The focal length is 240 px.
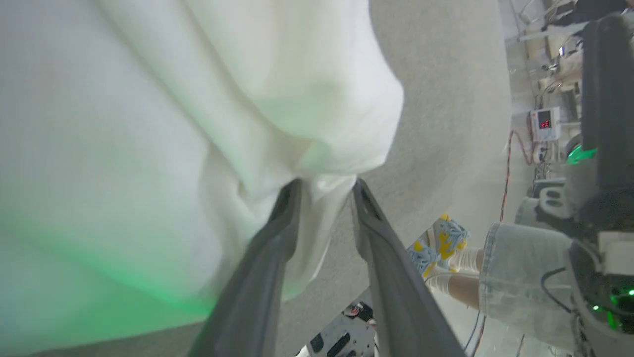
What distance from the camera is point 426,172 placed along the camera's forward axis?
22.4cm

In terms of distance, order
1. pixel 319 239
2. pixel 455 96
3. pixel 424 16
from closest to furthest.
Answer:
pixel 319 239, pixel 424 16, pixel 455 96

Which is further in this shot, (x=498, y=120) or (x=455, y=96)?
(x=498, y=120)

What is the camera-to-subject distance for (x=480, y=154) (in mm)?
308

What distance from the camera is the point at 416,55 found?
0.199m

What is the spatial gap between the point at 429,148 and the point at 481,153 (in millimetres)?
142

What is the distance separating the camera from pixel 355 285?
0.172 meters

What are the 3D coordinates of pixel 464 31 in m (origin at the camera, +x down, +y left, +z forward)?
(-0.155, -0.168, 0.267)

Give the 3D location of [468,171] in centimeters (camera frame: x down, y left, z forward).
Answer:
(0.3, -18.6, 29.1)

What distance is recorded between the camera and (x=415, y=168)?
0.210 meters

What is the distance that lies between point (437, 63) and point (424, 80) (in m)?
0.033

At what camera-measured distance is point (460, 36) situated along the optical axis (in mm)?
261

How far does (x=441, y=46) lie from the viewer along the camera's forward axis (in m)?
0.229

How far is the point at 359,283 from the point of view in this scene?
0.174m

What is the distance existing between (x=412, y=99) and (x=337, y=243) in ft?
0.427

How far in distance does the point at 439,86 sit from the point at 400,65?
0.071 meters

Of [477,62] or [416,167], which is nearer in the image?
[416,167]
